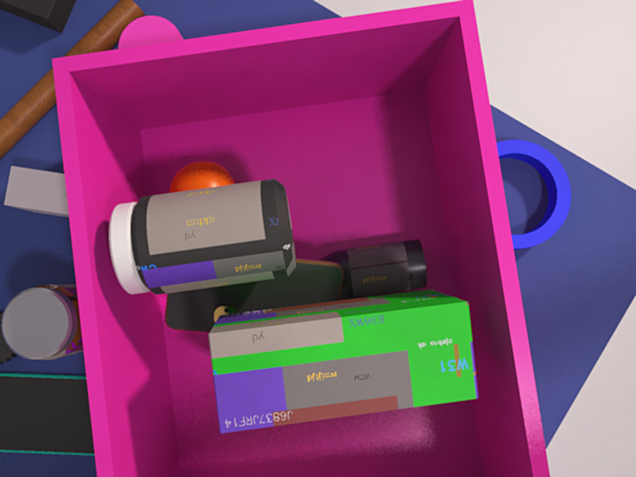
Query: I'm trying to tell which is farther from the camera, the jar located at (44, 322) or the box located at (341, 359).
1) the box 2) the jar
Result: 2) the jar
Query: So which is further, the bottle located at (381, 268) or the surface at (357, 8)?
1) the surface at (357, 8) 2) the bottle located at (381, 268)
Result: 1) the surface at (357, 8)
Query: depth of the surface at (564, 26) relative to the surface at (203, 109), how much more
1) 70 cm 2) 31 cm 3) 47 cm 4) 21 cm
Result: 1) 70 cm
Query: What is the depth value of the surface at (176, 416)?
1) 59 cm 2) 91 cm 3) 39 cm
Result: 1) 59 cm
Query: How far is the surface at (512, 85) from where the picture was taken?
1) 127 cm 2) 47 cm 3) 208 cm 4) 77 cm
Result: 1) 127 cm
